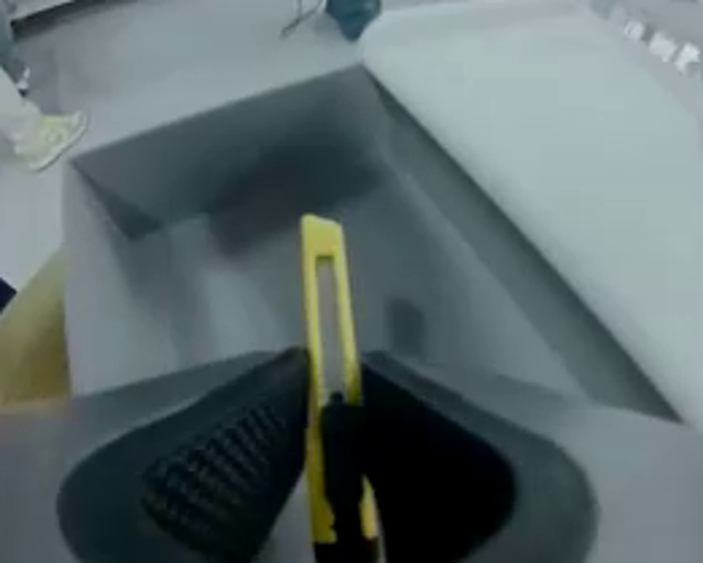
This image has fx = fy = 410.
- Point (197, 52) is how far from the camera, in metres?
- 1.50 meters.
- Which sits closer to the camera, point (30, 197) or point (103, 122), in this frame?
- Point (30, 197).
- Which is nearer to us in this shot, point (41, 243) or point (119, 39)?
- Point (41, 243).
- the depth at point (39, 189), in metres?
- 1.09 meters.
- distance camera point (162, 39)
[metres]
- 1.53 meters.
